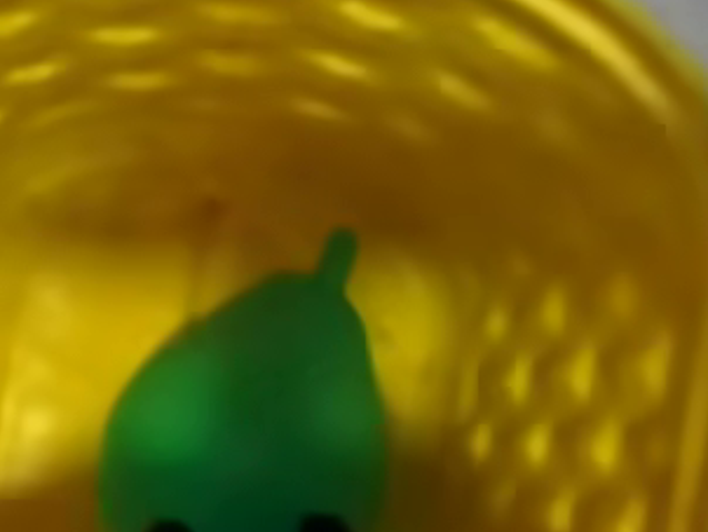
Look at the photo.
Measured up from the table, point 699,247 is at 8.7 cm.
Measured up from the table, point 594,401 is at 5.6 cm.
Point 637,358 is 6.9 cm above the table.
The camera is 22.8 cm above the table.
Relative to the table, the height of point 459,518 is 1.7 cm.
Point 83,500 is 0.0 cm above the table.
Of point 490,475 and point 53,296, point 53,296 is lower.
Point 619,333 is 6.3 cm above the table.
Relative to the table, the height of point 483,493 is 2.2 cm.
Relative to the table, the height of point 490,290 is 2.4 cm.
